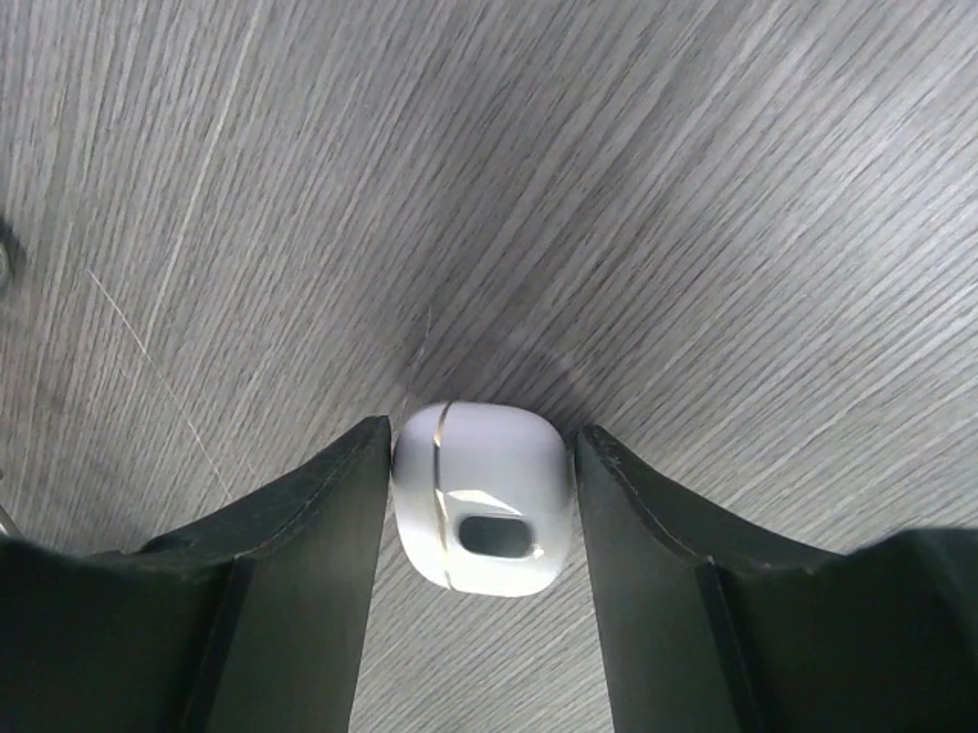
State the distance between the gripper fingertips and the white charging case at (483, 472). Approximately 1.5 centimeters.
